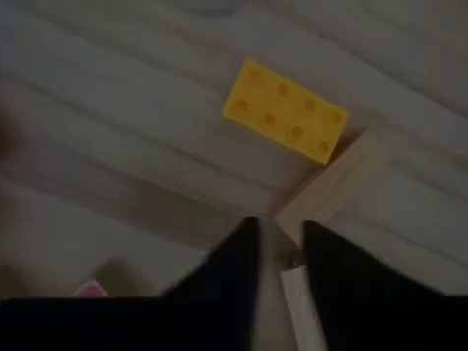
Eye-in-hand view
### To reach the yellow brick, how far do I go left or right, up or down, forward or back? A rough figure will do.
Left 0cm, up 3cm, forward 7cm

